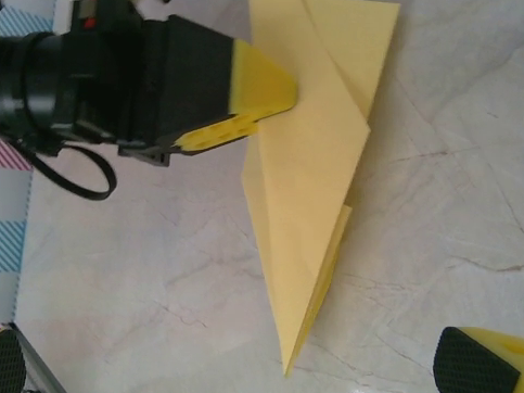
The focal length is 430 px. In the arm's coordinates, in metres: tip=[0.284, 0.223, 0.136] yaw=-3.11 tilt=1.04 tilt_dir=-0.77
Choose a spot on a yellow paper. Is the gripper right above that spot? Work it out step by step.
Yellow paper: at (368, 20)
Spot straight below the gripper: (464, 314)
Error right in the picture ≈ -0.021 m
Error up in the picture ≈ 0.138 m
Picture right, in the arm's axes = (cos(yaw), sin(yaw)) = (cos(-3.11), sin(-3.11)) = (-1.000, -0.032)
Picture up, in the arm's axes = (-sin(yaw), cos(yaw)) = (0.032, -1.000)
Move = error right × picture right + error up × picture up = -0.021 × (-1.000, -0.032) + 0.138 × (0.032, -1.000) = (0.025, -0.137) m
Goal = tip + move = (0.284, 0.223) + (0.025, -0.137) = (0.309, 0.086) m
Distance to move = √(0.025² + (-0.137)²) = 0.139 m
Lined up (within 0.02 m)? 0.139 ≥ 0.02, so no
